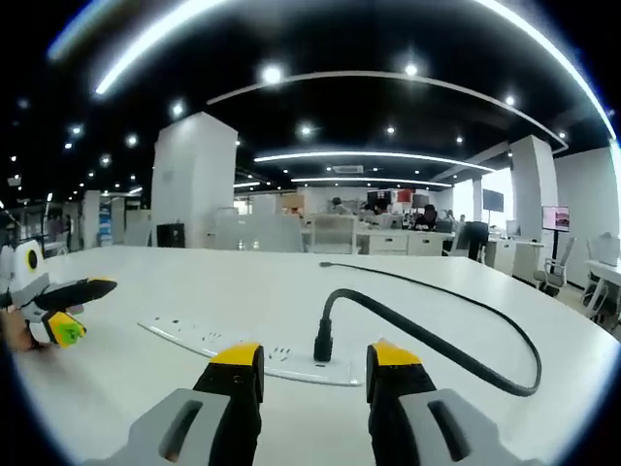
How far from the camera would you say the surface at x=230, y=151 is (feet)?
Its depth is about 9.7 feet.
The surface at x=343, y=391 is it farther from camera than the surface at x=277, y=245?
no
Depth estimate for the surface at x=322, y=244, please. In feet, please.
Its depth is about 6.8 feet.
